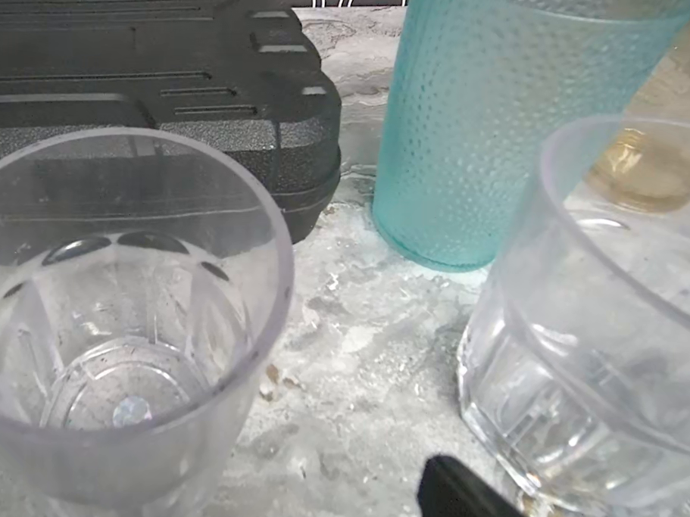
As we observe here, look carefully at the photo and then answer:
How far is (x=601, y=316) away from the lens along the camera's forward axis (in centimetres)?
14.9

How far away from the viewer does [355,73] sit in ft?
1.15

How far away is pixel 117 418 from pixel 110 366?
0.02 meters

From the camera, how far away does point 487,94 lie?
0.593 feet

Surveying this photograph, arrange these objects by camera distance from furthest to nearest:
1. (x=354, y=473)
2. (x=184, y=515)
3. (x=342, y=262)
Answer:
(x=342, y=262) > (x=354, y=473) > (x=184, y=515)

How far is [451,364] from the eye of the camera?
0.22 meters

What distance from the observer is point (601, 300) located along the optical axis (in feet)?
0.48

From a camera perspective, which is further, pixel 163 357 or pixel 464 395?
pixel 464 395

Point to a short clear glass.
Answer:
(688, 316)

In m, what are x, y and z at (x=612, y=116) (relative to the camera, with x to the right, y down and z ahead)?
(0.075, -0.041, 0.181)

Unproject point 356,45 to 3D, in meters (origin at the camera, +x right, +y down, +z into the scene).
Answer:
(0.006, -0.147, 0.378)

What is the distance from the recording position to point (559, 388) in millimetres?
165

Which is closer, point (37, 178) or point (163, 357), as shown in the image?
point (37, 178)

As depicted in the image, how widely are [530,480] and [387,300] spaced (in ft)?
0.24

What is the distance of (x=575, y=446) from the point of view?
173mm

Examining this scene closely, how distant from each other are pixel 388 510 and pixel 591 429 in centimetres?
6.0

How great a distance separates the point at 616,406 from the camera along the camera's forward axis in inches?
6.34

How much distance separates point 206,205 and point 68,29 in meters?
0.13
